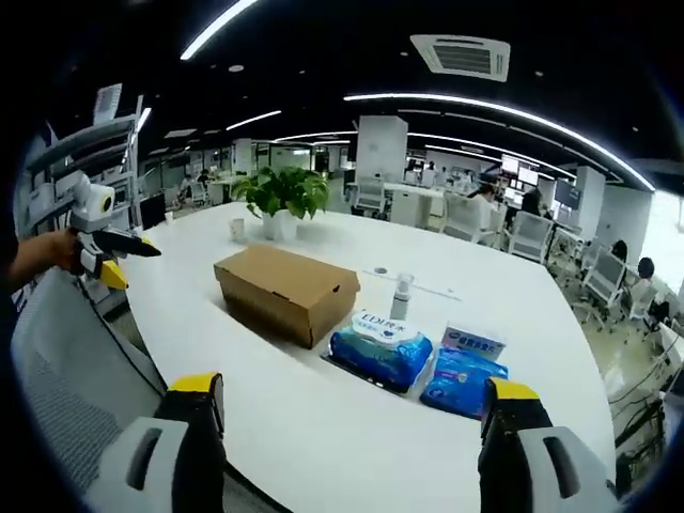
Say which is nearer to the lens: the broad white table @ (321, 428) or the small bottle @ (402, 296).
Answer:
The closer one is the broad white table.
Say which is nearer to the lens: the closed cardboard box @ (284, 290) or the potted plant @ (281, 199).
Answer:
The closer one is the closed cardboard box.
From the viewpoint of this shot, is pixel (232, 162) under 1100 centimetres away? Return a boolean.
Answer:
True
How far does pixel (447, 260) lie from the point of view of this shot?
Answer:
That's 79.5 centimetres.
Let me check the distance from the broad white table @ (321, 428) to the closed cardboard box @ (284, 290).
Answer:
My estimate is 23.4 centimetres.
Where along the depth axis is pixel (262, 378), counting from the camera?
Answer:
Pixel (262, 378) sits about 30.9 centimetres away.
